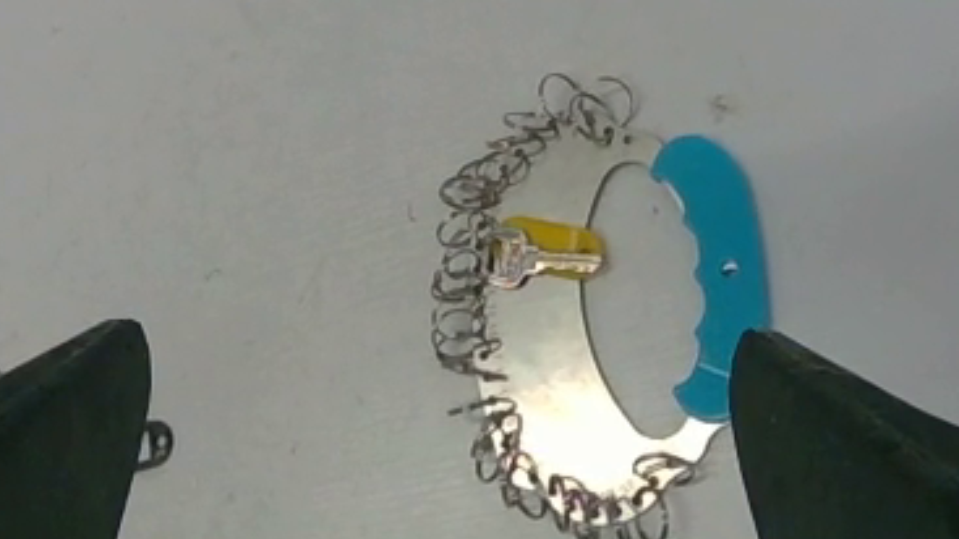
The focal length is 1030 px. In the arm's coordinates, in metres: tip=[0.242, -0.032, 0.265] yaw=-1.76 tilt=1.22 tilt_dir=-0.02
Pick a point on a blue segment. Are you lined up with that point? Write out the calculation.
Blue segment: at (693, 166)
Going straight down, the gripper lands at: (733, 468)
Error right in the image ≈ -0.007 m
Error up in the image ≈ 0.121 m
Image right, in the arm's axes = (cos(yaw), sin(yaw)) = (cos(-1.76), sin(-1.76)) = (-0.188, -0.982)
Image up, in the arm's axes = (-sin(yaw), cos(yaw)) = (0.982, -0.188)
Move = error right · image right + error up · image up = -0.007 · (-0.188, -0.982) + 0.121 · (0.982, -0.188) = (0.120, -0.016) m
Goal = tip + move = (0.242, -0.032) + (0.120, -0.016) = (0.362, -0.048) m
Length of the move = √(0.120² + (-0.016)²) = 0.121 m
Lined up (within 0.02 m)? 0.121 ≥ 0.02, so no
